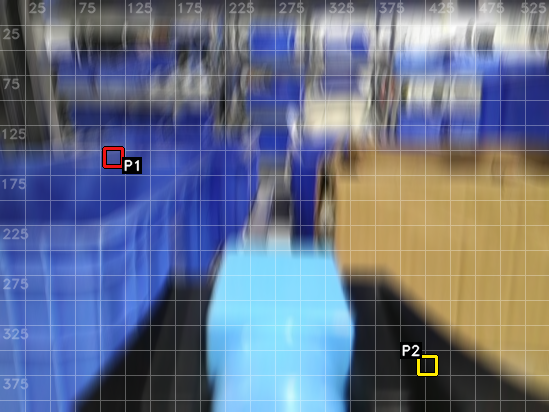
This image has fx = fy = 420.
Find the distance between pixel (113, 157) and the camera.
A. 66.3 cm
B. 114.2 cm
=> A
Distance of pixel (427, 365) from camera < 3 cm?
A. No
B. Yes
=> A
